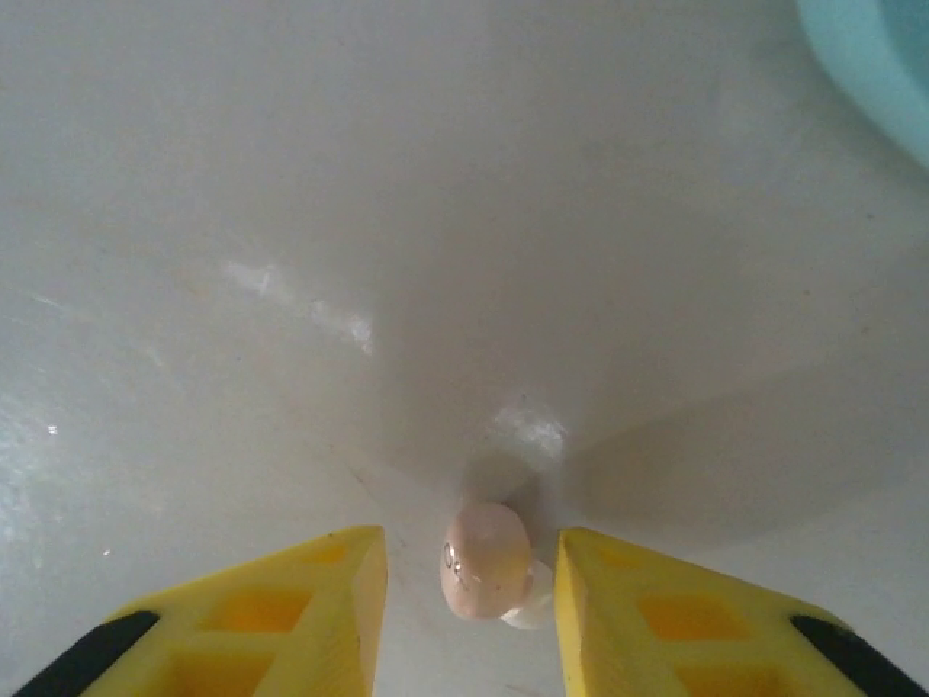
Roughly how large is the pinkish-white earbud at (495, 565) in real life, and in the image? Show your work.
True size: about 1.8 cm
Edges: (495, 504), (495, 617)
Apparent size = 617 - 504 = 113 px
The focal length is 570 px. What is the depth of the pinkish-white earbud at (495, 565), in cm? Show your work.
Depth = focal length * true size / apparent size = 570 * 1.8 / 113 = 9.1 cm
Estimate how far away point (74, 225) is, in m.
0.091
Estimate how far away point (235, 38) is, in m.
0.073
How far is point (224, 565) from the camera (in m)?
0.126
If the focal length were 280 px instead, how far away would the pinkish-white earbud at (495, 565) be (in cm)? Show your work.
Depth = focal length * true size / apparent size = 280 * 1.8 / 113 = 4.5 cm
